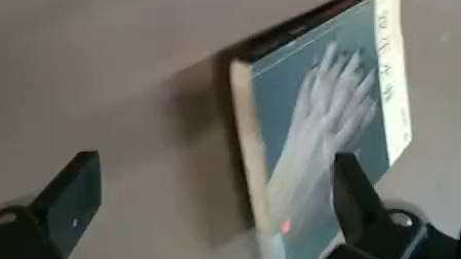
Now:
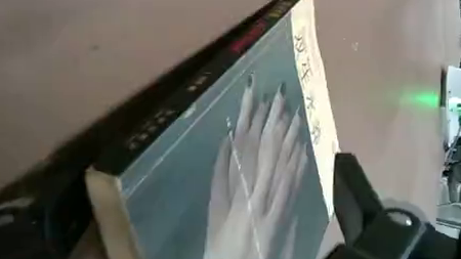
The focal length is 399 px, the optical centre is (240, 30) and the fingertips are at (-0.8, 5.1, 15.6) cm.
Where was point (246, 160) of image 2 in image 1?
[324, 90]
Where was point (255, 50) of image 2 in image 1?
[342, 17]
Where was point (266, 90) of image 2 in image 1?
[347, 48]
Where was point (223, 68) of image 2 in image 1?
[316, 24]
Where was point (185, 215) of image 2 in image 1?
[280, 106]
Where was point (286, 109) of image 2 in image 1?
[361, 67]
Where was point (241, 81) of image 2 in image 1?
[328, 36]
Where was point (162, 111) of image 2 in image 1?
[274, 40]
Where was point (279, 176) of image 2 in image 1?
[349, 112]
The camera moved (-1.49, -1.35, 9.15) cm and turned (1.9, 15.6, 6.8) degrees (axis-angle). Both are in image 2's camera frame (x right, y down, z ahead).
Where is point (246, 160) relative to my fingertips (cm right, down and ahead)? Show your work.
Match in image 1: (324, 90)
Lens distortion: small
Without the rotation = (324, 90) rotated by (-1.9, -15.6, -6.8) degrees = (222, 98)
Parallax in y = 98 − 160 = -62 px
Pixels from centre = 98 − 30 = 68 px
Depth = (focal length × move down − pixels from centre × move ahead) ÷ parallax = (399 × (-1.35) − 68 × 9.15) ÷ (-62) = (-538.65 − 622.2) ÷ (-62) = -1160.85 ÷ (-62) = 18.7 cm
Right of the camera = (x − centre x) × depth ÷ focal length = (246 − 240) × 18.7 ÷ 399 = 0.3 cm
Down from the camera = (y − centre y) × depth ÷ focal length = (160 − 30) × 18.7 ÷ 399 = 6.1 cm
From the fingertips = (right, down, depth) − fingertips = (0.3, 6.1, 18.7) − (-0.8, 5.1, 15.6) = (1.1, 1.0, 3.1) cm
Would closing now pinch that exact spot? no
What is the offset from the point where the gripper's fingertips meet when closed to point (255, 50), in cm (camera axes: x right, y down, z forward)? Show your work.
Match in image 1: (342, 17)
Lens distortion: small
Without the rotation = (342, 17) rotated by (-1.9, -15.6, -6.8) degrees = (230, 25)
Parallax in x = 230 − 255 = -25 px
Pixels from centre = 230 − 240 = -10 px
Depth = (focal length × move right − pixels from centre × move ahead) ÷ parallax = (399 × (-1.49) − (-10) × 9.15) ÷ (-25) = (-594.51 − (-91.5)) ÷ (-25) = -503.01 ÷ (-25) = 20.1 cm
Right of the camera = (x − centre x) × depth ÷ focal length = (255 − 240) × 20.1 ÷ 399 = 0.8 cm
Down from the camera = (y − centre y) × depth ÷ focal length = (50 − 30) × 20.1 ÷ 399 = 1.0 cm
From the fingertips = (right, down, depth) − fingertips = (0.8, 1.0, 20.1) − (-0.8, 5.1, 15.6) = (1.6, -4.1, 4.5) cm
Would closing now pinch that exact spot? no
